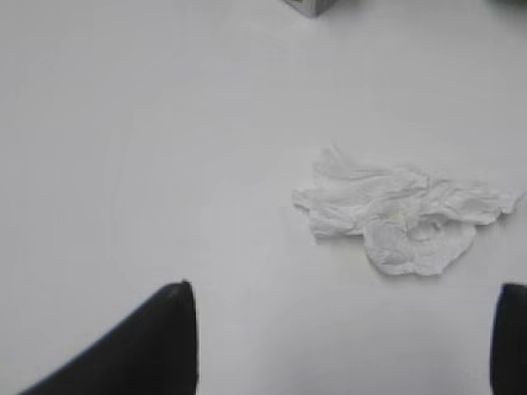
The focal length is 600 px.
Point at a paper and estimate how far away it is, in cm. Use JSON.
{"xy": [416, 220], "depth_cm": 32.7}
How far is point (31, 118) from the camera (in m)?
0.356
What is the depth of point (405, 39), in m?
0.385
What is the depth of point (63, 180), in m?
0.344
